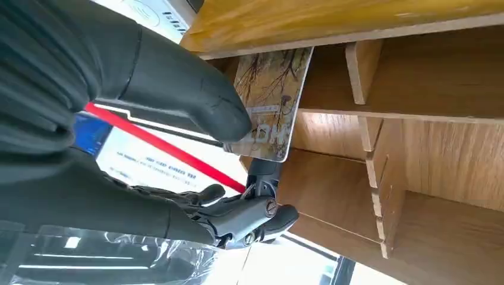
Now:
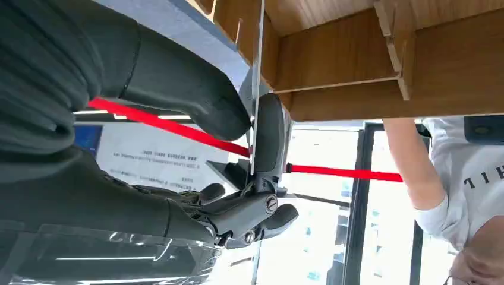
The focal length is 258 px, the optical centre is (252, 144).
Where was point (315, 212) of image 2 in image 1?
[301, 258]
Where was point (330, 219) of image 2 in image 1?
[314, 269]
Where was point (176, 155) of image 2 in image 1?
[177, 168]
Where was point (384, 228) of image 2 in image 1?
out of view
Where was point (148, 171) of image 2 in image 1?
[145, 178]
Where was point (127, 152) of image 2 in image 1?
[130, 154]
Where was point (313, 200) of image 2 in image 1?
[301, 245]
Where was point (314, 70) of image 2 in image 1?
[311, 192]
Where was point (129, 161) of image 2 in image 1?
[129, 164]
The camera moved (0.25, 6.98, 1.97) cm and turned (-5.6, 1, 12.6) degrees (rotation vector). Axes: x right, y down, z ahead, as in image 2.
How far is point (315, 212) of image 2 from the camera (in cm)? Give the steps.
Same point in image 1: (301, 258)
Lens distortion: small
Corrected for the turn = (301, 258) rotated by (5.6, -1, -12.6) degrees = (315, 217)
Parallax in y = 217 - 212 = 5 px, too small to triangulate
Depth by eye: about 341.9 cm
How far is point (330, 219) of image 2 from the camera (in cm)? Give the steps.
Same point in image 1: (314, 269)
Lens distortion: small
Corrected for the turn = (314, 269) rotated by (5.6, -1, -12.6) degrees = (329, 224)
Parallax in y = 224 - 219 = 5 px, too small to triangulate
Depth by eye: about 331.8 cm
